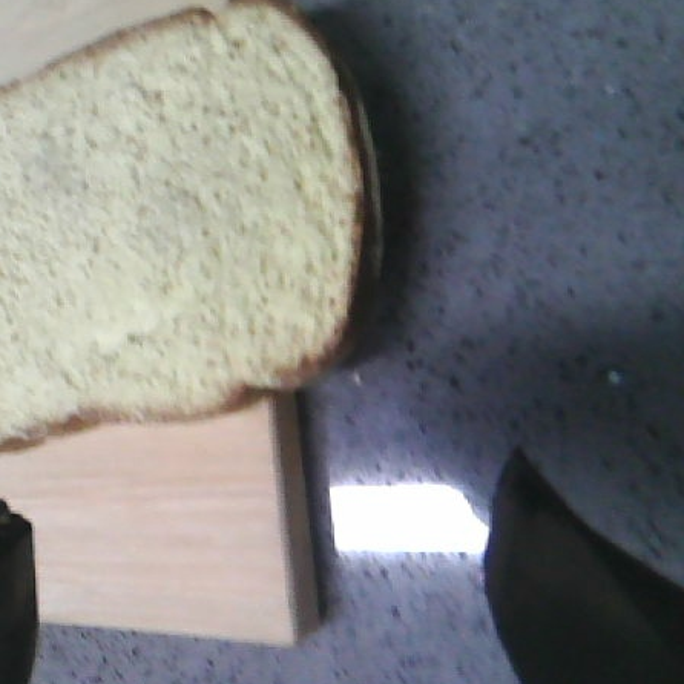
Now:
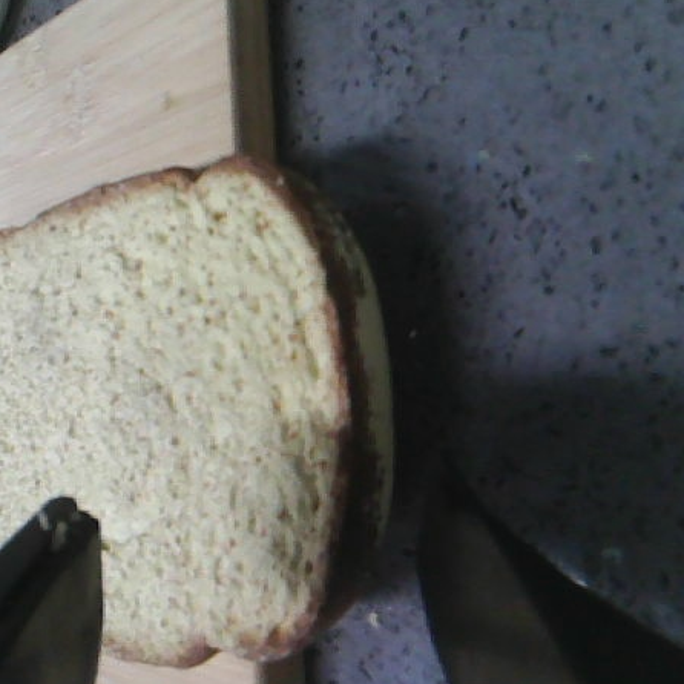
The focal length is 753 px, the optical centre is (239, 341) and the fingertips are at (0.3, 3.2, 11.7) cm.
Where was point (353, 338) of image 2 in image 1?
[358, 126]
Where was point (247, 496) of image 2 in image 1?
[276, 260]
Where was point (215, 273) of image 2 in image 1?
[237, 89]
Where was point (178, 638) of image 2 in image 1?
[217, 390]
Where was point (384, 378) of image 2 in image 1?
[374, 162]
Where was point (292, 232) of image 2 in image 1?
[306, 47]
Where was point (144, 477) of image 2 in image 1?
[176, 268]
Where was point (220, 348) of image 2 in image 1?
[245, 149]
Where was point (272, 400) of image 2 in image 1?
[295, 181]
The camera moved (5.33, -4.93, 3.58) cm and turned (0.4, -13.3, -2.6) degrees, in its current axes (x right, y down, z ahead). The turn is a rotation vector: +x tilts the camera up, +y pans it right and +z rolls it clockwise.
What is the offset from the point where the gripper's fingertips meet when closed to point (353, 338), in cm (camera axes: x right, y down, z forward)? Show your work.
In image 1: (358, 126)
Lens distortion: small
Without the rotation = (358, 126) rotated by (-0.4, 13.3, 2.6) degrees = (558, 127)
Disparity in y = 127 - 338 = -211 px
Pixels from centre = 127 - 341 = -214 px
Depth = (focal length * move down - pixels from centre * move ahead) / disparity = (753 * (-4.93) - (-214) * 3.58) / (-211) = (-3712.29 - (-766.12)) / (-211) = -2946.17 / (-211) = 14.0 cm
Right of the camera = (x - centre x) * depth / focal length = (353 - 239) * 14.0 / 753 = 2.1 cm
Down from the camera = (y - centre y) * depth / focal length = (338 - 341) * 14.0 / 753 = -0.1 cm
Offset = (right, down, depth) - fingertips = (2.1, -0.1, 14.0) - (0.3, 3.2, 11.7) = (1.8, -3.3, 2.3) cm
Between the fingers? no
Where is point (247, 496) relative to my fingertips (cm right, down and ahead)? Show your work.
In image 1: (276, 260)
Lens distortion: small
Without the rotation = (276, 260) rotated by (-0.4, 13.3, 2.6) degrees = (460, 268)
Disparity in y = 268 - 496 = -228 px
Pixels from centre = 268 - 341 = -73 px
Depth = (focal length * move down - pixels from centre * move ahead) / disparity = (753 * (-4.93) - (-73) * 3.58) / (-228) = (-3712.29 - (-261.34)) / (-228) = -3450.95 / (-228) = 15.1 cm
Right of the camera = (x - centre x) * depth / focal length = (247 - 239) * 15.1 / 753 = 0.2 cm
Down from the camera = (y - centre y) * depth / focal length = (496 - 341) * 15.1 / 753 = 3.1 cm
Offset = (right, down, depth) - fingertips = (0.2, 3.1, 15.1) - (0.3, 3.2, 11.7) = (-0.1, -0.1, 3.4) cm
Between the fingers? no
